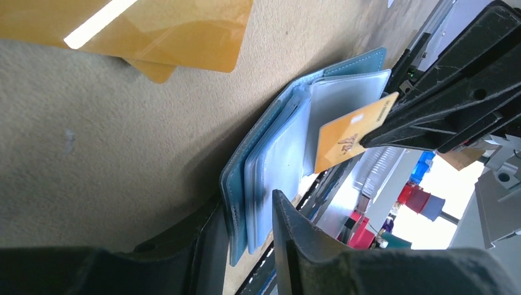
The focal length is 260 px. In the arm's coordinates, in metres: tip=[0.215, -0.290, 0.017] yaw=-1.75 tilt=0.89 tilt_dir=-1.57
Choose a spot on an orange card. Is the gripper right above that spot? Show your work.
Orange card: at (353, 132)
Going straight down, the gripper lands at: (250, 193)
Gap right in the image ~ 0.089 m
Gap up in the image ~ 0.002 m
Image right, in the arm's axes = (cos(yaw), sin(yaw)) = (cos(-1.75), sin(-1.75)) = (-0.178, -0.984)
Image up, in the arm's axes = (-sin(yaw), cos(yaw)) = (0.984, -0.178)
Move = gap right * image right + gap up * image up = 0.089 * (-0.178, -0.984) + 0.002 * (0.984, -0.178) = (-0.014, -0.088) m
New position = tip + move = (0.215, -0.290) + (-0.014, -0.088) = (0.201, -0.378) m
Distance to move = sqrt((-0.014)**2 + (-0.088)**2) = 0.089 m
Lined up (within 0.02 m)? 0.089 >= 0.02, so no
